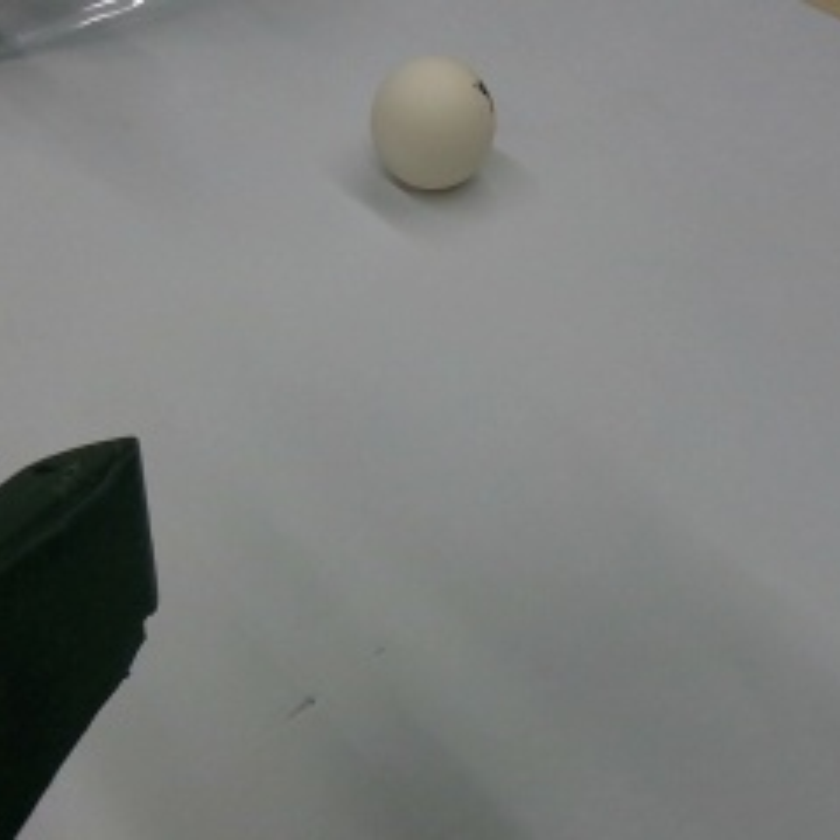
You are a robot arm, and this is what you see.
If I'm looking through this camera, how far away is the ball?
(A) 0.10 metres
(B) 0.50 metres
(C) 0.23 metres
C

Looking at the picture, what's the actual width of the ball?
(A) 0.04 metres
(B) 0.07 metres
A

